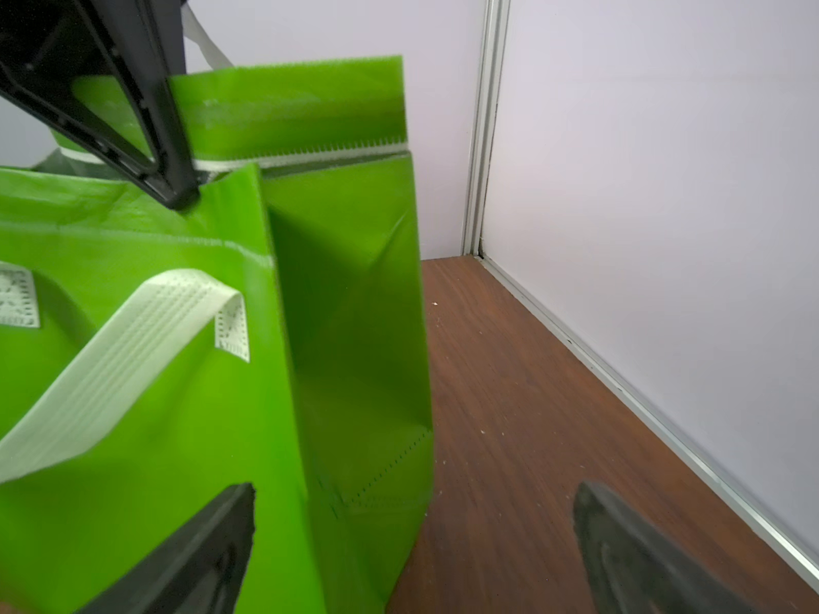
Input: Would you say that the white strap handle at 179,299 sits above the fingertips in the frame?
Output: Yes.
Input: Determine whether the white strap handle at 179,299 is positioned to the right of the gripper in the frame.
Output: No.
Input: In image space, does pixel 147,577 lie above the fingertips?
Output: No.
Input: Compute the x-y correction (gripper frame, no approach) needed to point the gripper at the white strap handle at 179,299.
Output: Left: 79 mm and up: 36 mm.
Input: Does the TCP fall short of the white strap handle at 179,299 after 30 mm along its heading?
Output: Yes.
